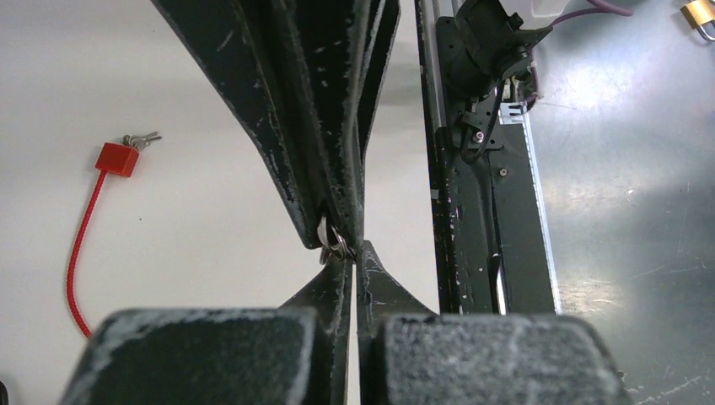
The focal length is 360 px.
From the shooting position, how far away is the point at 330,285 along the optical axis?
0.095 meters

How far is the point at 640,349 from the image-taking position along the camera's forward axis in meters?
0.436

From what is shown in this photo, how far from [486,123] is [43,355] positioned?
0.552 meters

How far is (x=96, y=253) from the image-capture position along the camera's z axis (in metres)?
0.382

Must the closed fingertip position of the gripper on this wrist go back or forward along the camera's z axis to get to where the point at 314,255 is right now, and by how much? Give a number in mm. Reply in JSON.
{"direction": "forward", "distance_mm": 264}

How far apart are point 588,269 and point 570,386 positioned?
1.660 ft

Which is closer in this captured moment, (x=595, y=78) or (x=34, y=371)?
(x=34, y=371)

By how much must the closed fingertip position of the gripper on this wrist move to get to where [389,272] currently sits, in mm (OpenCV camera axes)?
(36, 62, 272)

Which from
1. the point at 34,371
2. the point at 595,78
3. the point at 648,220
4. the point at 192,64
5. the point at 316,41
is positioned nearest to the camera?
the point at 316,41

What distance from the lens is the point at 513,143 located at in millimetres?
479

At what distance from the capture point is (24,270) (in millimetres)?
368

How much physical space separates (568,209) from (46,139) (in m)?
0.633

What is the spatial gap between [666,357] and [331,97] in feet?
1.858

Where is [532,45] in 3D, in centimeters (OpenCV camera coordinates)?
(17.6, -16.1, 36.7)

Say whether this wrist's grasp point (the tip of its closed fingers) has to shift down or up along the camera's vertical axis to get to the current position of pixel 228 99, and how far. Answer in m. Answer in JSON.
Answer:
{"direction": "up", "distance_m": 0.039}

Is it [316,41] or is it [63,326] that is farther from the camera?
[63,326]

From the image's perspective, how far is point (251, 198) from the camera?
420 millimetres

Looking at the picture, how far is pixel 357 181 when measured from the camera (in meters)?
0.099

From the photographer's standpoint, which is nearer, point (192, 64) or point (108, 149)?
point (108, 149)

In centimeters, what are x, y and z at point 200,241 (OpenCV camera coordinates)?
(-17.7, 4.2, 40.0)

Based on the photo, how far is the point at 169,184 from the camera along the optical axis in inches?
16.14

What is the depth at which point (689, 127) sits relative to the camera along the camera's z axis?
1.738ft

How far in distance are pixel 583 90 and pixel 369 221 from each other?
37.3 centimetres

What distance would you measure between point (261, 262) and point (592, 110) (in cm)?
49.7

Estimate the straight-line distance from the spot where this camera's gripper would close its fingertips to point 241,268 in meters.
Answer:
0.286

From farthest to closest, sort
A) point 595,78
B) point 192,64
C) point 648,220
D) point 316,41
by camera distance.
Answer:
point 595,78 > point 648,220 > point 192,64 > point 316,41

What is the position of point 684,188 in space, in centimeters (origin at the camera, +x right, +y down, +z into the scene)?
(45.4, -2.1, 50.2)
